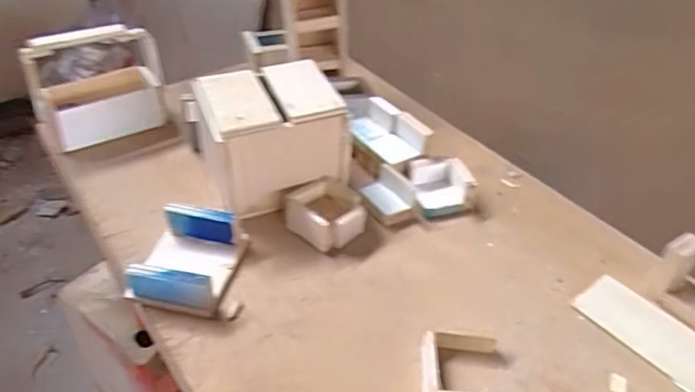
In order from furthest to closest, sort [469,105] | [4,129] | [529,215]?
[4,129] > [469,105] > [529,215]

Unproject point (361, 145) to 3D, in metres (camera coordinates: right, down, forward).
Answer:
(0.019, -0.068, 0.753)

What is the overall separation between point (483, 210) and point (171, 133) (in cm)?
46.1

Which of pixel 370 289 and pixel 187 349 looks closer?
pixel 187 349

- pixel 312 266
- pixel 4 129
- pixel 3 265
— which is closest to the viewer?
pixel 312 266

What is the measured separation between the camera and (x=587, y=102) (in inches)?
36.67

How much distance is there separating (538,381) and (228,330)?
0.310 meters

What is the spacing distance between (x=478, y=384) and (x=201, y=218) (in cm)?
34.1

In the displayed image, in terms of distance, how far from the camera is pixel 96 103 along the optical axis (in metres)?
0.772

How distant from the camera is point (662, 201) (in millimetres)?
832

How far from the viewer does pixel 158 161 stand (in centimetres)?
77.5

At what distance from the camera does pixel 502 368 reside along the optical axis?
551 mm

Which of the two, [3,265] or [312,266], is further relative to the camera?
[3,265]

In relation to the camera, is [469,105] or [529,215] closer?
[529,215]

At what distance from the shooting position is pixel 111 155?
0.794 meters

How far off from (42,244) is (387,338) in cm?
143.2

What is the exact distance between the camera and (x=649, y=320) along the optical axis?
59.6cm

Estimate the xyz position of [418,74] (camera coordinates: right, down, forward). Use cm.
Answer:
(14.4, -24.4, 112.5)

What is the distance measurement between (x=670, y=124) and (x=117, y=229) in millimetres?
789

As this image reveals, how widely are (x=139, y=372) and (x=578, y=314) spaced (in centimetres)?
62.2

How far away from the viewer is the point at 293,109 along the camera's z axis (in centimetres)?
64.2

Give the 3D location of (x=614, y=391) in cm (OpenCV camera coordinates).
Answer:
(25.2, 18.5, 53.5)

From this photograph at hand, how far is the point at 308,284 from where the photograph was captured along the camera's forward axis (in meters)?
0.621
